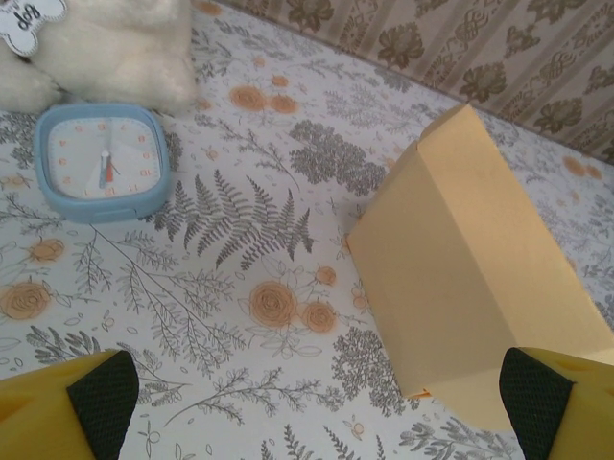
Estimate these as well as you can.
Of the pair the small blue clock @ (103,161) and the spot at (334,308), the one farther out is the spot at (334,308).
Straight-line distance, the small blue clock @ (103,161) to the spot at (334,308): 22.0 cm.
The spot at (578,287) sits 18.7 cm from the camera.
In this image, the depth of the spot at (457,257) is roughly 22.5 cm.
